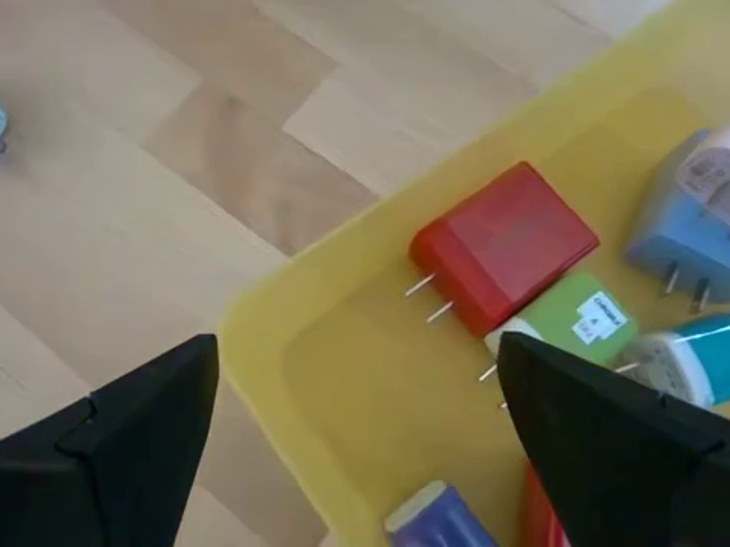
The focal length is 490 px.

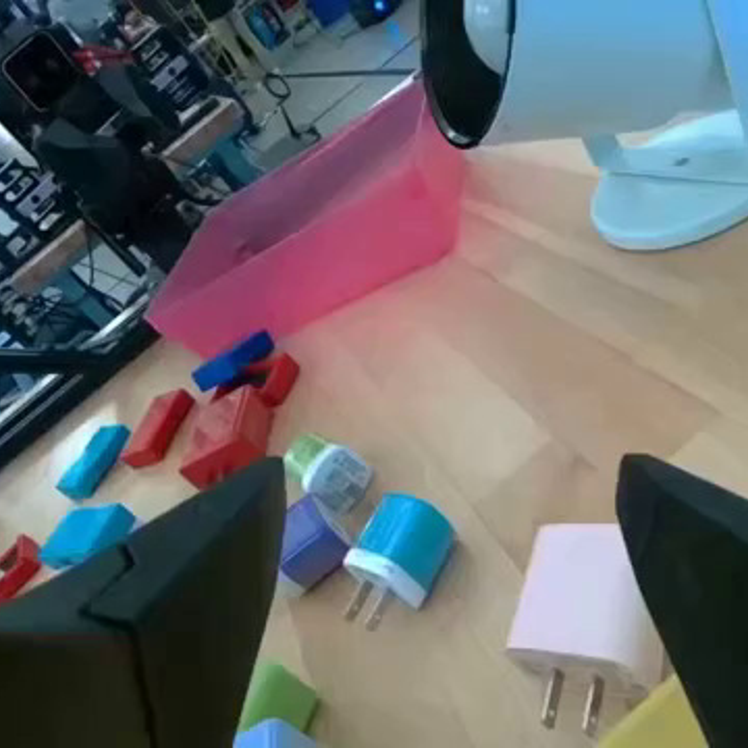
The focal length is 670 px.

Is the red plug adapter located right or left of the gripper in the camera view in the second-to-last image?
right

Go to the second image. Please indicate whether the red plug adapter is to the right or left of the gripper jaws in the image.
left

